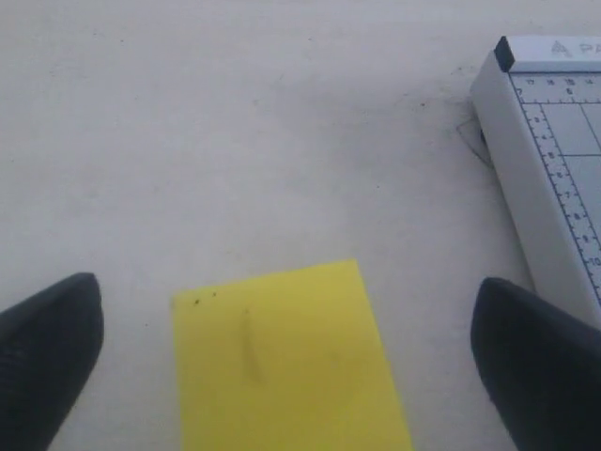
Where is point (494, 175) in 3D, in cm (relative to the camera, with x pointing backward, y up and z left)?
(-24.6, 1.6, -10.3)

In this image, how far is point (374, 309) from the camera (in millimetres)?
205

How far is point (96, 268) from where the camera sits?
0.209 metres

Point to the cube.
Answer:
[292,367]

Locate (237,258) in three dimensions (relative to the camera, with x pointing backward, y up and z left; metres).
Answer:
(-0.215, -0.025, 0.029)

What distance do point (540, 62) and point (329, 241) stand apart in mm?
132

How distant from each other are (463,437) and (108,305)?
0.506 ft

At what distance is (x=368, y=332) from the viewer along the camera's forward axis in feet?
0.483

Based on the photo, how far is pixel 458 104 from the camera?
0.271 m

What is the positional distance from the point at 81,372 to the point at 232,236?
0.378ft

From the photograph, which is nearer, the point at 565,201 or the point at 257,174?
the point at 565,201

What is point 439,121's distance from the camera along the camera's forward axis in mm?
264

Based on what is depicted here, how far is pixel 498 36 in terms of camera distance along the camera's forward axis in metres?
0.303

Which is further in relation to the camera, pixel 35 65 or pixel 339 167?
pixel 35 65

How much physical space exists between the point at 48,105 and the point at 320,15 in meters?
0.175

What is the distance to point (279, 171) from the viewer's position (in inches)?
9.50

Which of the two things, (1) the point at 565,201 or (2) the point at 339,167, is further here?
(2) the point at 339,167

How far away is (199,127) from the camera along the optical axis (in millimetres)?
254
